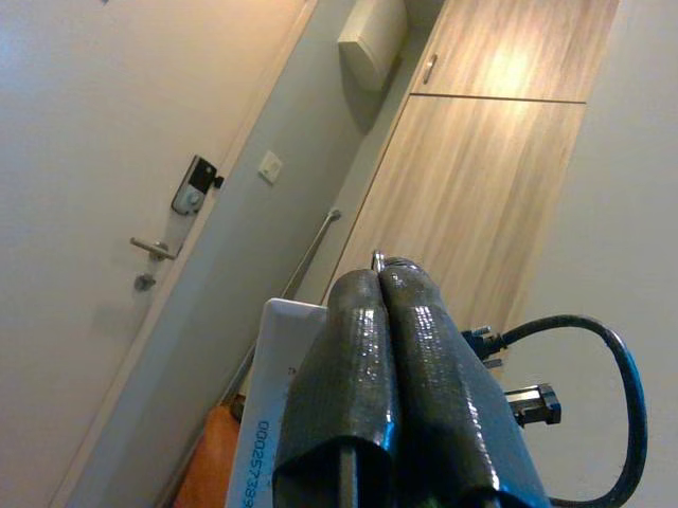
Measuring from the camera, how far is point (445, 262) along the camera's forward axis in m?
0.983

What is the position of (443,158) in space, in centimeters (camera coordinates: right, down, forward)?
(25.0, -23.3, 106.0)

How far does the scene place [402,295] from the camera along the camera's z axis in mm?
79

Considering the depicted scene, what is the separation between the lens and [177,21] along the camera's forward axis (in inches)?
35.88

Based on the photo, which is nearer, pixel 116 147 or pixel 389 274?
pixel 389 274

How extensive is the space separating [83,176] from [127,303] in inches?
11.86

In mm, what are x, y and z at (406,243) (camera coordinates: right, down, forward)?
(155, -21, 1032)

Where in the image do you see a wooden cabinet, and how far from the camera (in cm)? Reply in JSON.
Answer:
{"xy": [478, 201], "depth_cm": 99.6}

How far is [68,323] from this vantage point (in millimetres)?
878

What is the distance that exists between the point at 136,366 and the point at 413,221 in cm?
75.4

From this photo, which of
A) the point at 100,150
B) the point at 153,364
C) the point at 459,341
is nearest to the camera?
the point at 459,341

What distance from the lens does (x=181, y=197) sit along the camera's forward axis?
1.020 meters

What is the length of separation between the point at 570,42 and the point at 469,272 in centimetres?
60.4

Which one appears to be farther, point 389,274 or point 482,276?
point 482,276

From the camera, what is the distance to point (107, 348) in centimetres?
96.5

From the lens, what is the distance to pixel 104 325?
0.945 m

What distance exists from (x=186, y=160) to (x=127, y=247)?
242 mm

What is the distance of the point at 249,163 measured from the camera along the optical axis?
1182mm
